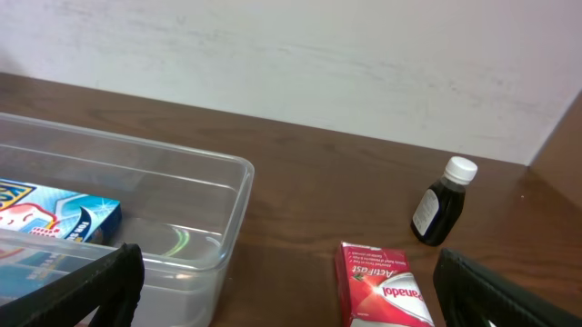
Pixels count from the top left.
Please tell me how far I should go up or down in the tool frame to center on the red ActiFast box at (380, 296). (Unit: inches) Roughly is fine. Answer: 5 inches down
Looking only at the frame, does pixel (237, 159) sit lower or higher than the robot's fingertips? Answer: higher
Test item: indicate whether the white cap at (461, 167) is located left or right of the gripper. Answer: right
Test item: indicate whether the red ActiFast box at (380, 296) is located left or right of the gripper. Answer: right
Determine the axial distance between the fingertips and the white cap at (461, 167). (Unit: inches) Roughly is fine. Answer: approximately 9 inches
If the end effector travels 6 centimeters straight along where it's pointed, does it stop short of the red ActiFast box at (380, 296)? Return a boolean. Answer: true
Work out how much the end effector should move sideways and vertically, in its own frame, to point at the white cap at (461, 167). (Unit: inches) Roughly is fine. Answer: 8 inches right and 3 inches down
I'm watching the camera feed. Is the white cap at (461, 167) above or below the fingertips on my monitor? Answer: above
